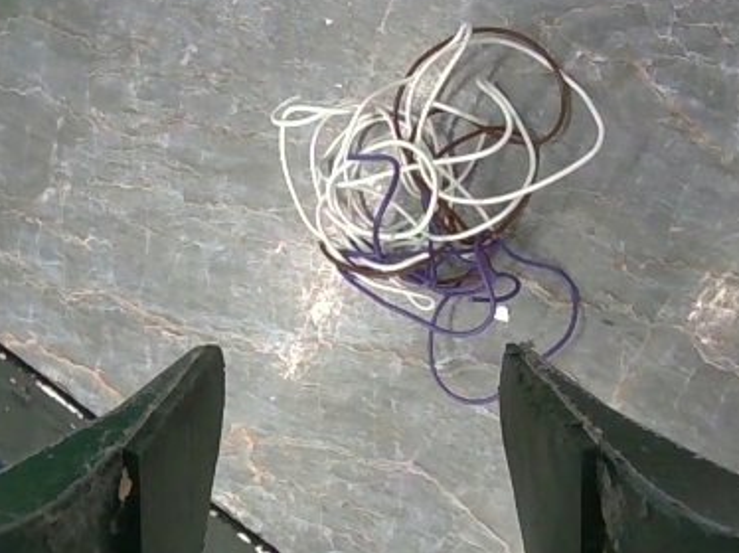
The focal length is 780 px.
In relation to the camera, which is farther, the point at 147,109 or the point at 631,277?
the point at 147,109

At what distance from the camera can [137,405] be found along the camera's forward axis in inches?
4.47

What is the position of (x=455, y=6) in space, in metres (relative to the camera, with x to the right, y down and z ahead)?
(0.033, -0.103, 0.294)

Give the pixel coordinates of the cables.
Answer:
(433, 202)

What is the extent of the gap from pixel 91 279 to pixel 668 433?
265mm

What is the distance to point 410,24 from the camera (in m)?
0.301

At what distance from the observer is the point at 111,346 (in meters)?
0.371

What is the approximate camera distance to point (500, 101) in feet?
0.950

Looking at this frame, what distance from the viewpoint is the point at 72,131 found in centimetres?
36.3

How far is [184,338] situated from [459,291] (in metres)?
0.135

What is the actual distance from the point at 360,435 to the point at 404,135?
128 millimetres

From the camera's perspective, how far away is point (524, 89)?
28.9 centimetres

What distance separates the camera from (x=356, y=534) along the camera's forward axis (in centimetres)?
33.7

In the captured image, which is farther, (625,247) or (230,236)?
(230,236)

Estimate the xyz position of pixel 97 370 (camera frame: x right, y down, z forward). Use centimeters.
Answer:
(-13.2, 4.6, 37.6)

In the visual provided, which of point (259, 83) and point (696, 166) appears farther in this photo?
point (259, 83)

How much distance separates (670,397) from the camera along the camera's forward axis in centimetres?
28.5

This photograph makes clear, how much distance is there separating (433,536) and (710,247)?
6.32 inches
